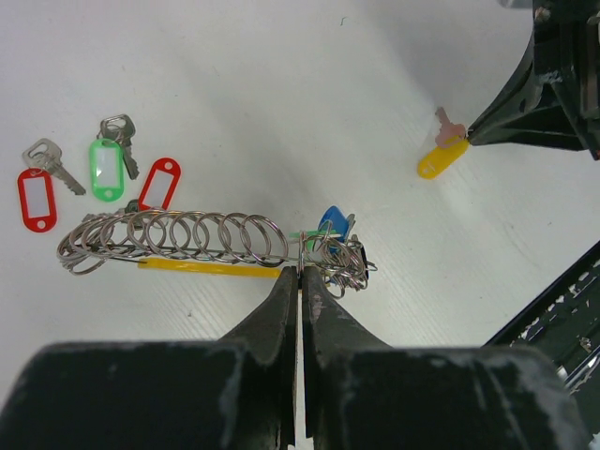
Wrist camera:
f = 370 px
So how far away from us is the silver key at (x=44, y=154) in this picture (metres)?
About 0.277 m.
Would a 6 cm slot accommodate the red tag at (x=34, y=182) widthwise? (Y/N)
Y.
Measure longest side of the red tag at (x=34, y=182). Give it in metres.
About 0.049 m.
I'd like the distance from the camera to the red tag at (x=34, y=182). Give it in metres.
About 0.274 m.
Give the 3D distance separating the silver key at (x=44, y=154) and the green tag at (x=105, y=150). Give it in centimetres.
About 4.5 cm.
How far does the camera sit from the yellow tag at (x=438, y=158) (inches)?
About 12.5 in.
